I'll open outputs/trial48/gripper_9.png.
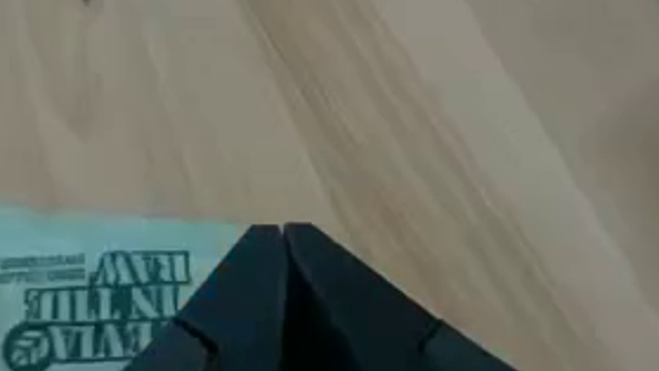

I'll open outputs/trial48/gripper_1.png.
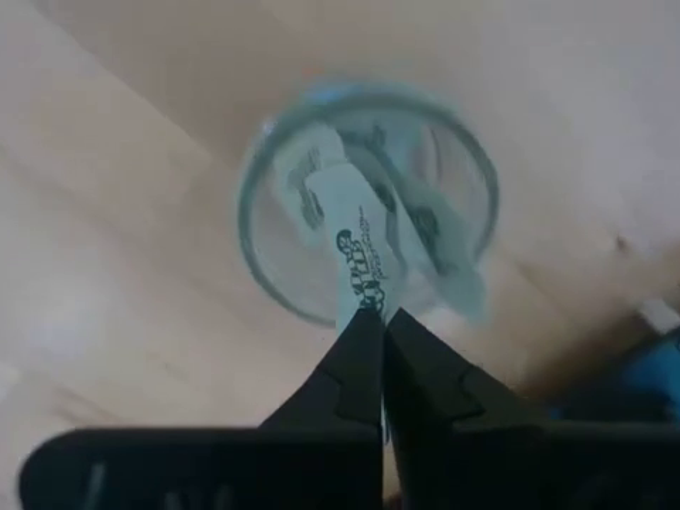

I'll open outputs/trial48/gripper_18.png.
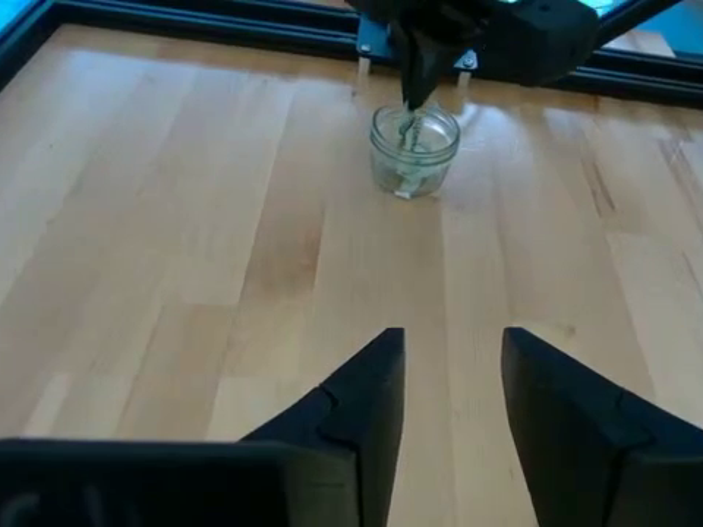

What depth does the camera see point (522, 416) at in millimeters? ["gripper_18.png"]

approximately 86 mm

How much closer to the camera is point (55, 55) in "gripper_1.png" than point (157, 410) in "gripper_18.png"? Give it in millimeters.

144 mm

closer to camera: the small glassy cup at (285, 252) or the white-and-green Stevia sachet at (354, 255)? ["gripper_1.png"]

the white-and-green Stevia sachet

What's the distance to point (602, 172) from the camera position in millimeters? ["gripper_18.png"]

approximately 438 mm

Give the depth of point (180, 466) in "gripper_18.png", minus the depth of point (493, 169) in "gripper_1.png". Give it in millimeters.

-133 mm

